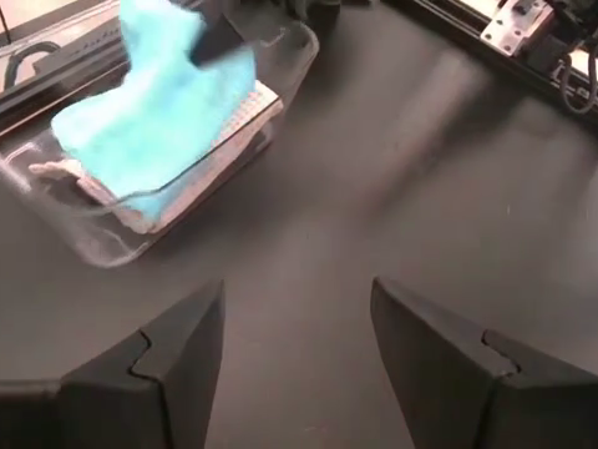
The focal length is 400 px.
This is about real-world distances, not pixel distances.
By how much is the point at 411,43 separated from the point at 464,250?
326 millimetres

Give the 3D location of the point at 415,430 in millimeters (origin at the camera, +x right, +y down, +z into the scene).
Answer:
(24, 43, 86)

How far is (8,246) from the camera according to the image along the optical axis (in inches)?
11.54

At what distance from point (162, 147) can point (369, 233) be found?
0.673 ft

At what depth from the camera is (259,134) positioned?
0.418 meters

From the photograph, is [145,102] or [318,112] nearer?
[145,102]

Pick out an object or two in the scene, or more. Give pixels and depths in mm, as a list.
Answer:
- white towel [249,114]: 367 mm

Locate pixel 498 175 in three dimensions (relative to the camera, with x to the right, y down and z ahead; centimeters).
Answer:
(22.9, -5.7, 48.5)

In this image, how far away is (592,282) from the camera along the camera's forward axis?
1.434 ft

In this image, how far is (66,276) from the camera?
29.5cm

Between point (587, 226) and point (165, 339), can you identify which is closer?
point (165, 339)

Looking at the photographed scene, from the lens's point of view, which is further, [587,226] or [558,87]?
[558,87]

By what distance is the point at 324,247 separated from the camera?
1.219 feet

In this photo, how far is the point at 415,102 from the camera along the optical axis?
515 millimetres

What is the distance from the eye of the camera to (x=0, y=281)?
279 mm

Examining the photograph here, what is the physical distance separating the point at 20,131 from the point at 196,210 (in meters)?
0.176

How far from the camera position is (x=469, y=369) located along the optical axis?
0.067 meters
